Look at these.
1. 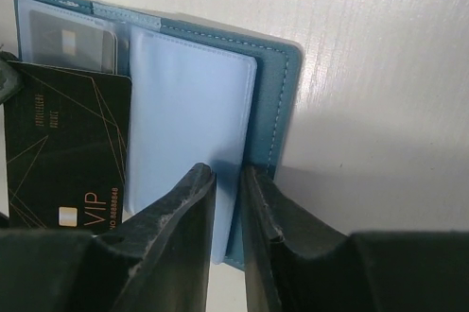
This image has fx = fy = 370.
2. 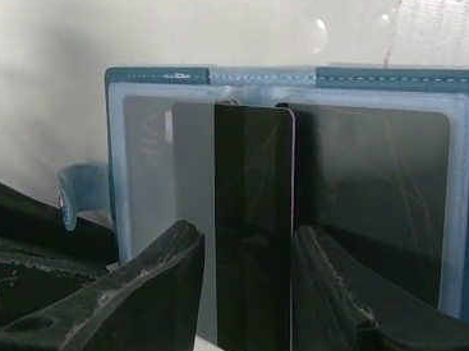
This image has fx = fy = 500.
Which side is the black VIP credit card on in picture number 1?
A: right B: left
B
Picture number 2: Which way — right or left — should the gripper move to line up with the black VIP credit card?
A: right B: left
A
